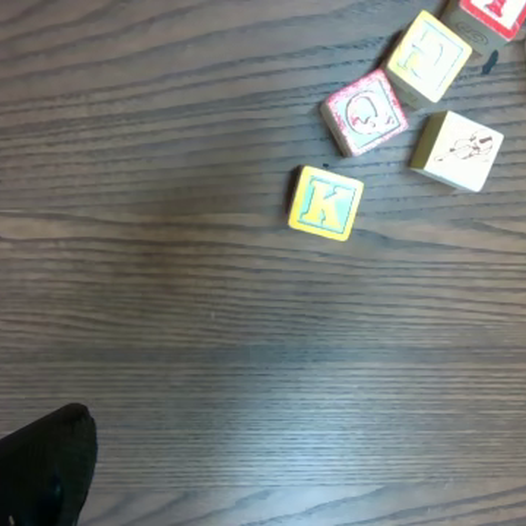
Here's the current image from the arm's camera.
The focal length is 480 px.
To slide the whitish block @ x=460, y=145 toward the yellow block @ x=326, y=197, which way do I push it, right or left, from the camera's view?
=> left
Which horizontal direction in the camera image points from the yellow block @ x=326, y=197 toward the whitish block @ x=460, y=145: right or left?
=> right
